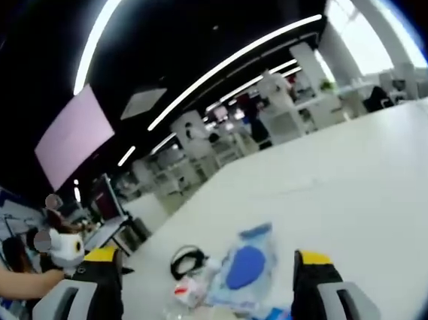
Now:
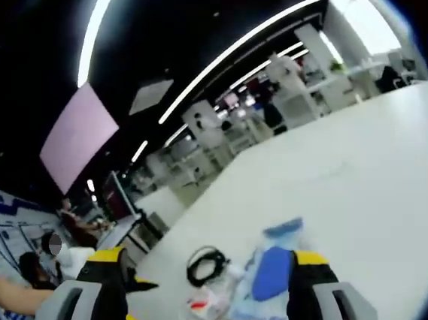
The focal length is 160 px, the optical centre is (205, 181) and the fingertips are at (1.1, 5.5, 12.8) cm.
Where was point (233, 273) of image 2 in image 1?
[211, 267]
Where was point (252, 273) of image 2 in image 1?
[227, 268]
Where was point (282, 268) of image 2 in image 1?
[254, 263]
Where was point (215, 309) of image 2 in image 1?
[194, 295]
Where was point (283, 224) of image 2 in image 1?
[256, 228]
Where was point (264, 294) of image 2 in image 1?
[236, 283]
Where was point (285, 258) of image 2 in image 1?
[257, 255]
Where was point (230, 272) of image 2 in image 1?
[208, 266]
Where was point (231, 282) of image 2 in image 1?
[209, 274]
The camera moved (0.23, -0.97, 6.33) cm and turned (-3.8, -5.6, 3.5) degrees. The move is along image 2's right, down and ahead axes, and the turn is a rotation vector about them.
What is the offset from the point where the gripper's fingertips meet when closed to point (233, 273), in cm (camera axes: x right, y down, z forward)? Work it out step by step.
In image 1: (211, 267)
Lens distortion: too large to triangulate
Depth by eye ≈ 26.7 cm
Right of the camera ≈ 5.3 cm
Down from the camera ≈ 17.8 cm
Offset = (right, down, depth) - fingertips = (5.3, 17.8, 26.7) - (1.1, 5.5, 12.8) = (4.2, 12.3, 13.9) cm
Between the fingers? no
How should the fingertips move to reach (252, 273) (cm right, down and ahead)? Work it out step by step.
In image 1: (227, 268)
Lens distortion: too large to triangulate
Depth by eye ≈ 25.3 cm
Right of the camera ≈ 8.7 cm
Down from the camera ≈ 17.3 cm
Offset = (right, down, depth) - fingertips = (8.7, 17.3, 25.3) - (1.1, 5.5, 12.8) = (7.6, 11.8, 12.5) cm
Between the fingers? no
